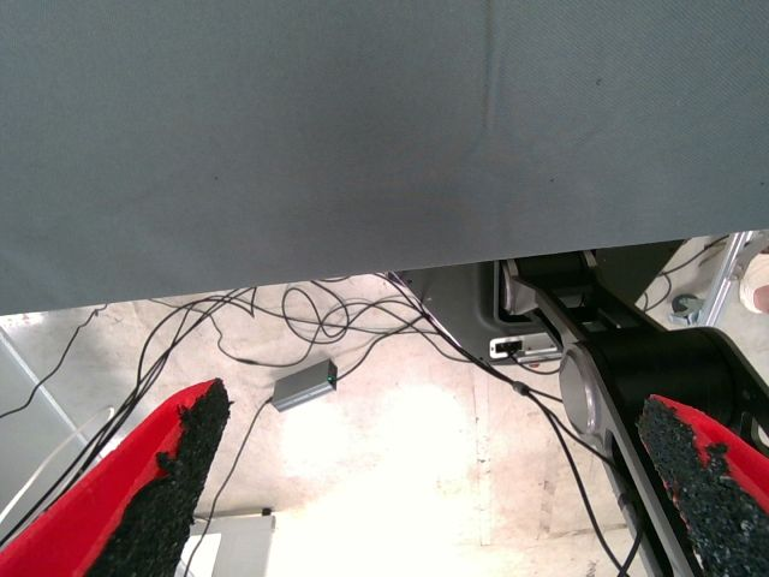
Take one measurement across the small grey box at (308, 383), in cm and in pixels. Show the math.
Actual size ~ 21.4 cm
Edges: (272, 398), (337, 372)
Apparent size = sqrt((337 - 272)**2 + (398 - 372)**2) = 70 px
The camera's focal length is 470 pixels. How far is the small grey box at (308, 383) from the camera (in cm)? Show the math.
Depth = focal length * actual size / apparent size = 470 * 21.4 / 70 = 143.7 cm
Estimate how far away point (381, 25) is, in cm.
18.0
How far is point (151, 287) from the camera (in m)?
0.243
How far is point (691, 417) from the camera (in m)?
0.086
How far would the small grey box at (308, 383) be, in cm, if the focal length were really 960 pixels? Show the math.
Depth = focal length * actual size / apparent size = 960 * 21.4 / 70 = 293.5 cm
